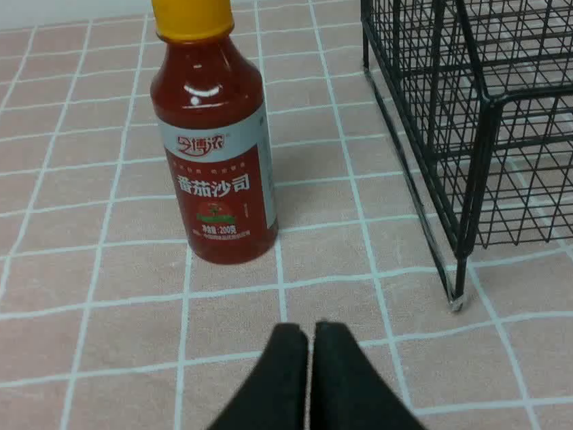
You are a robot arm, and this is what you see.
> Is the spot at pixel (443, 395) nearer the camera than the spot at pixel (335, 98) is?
yes
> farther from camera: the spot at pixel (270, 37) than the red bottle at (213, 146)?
yes
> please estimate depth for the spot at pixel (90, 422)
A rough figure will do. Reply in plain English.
Approximately 256 mm.
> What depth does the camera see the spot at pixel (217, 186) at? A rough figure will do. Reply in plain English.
283 mm or so.
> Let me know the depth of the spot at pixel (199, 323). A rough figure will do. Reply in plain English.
I'd estimate 291 mm.
